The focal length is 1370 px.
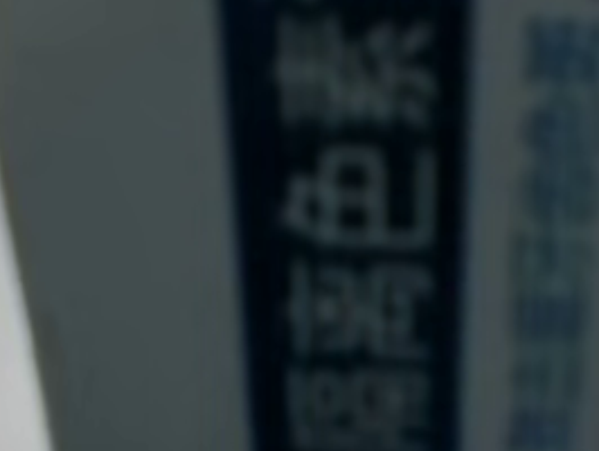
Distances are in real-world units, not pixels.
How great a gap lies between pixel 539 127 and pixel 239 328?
0.02 m

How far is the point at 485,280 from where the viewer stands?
0.246 feet

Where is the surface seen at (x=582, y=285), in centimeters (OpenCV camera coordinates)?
(1.5, 0.3, 7.4)

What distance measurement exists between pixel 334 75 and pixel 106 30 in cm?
1.1

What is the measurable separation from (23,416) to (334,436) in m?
0.16

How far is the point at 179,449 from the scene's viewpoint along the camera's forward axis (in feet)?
0.27

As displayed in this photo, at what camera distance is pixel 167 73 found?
71 mm

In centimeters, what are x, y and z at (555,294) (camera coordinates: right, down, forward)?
(1.4, 0.4, 7.5)

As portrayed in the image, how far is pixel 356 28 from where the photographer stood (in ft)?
0.23

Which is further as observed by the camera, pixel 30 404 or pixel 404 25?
pixel 30 404

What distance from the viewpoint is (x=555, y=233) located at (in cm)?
7.3

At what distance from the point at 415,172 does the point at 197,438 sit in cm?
2.2

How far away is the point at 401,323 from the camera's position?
3.03 inches

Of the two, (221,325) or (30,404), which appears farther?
(30,404)

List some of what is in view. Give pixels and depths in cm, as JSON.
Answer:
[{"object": "box", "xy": [537, 271], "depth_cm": 7.4}]

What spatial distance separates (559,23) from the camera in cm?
6.7

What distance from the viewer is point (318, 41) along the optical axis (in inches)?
2.74
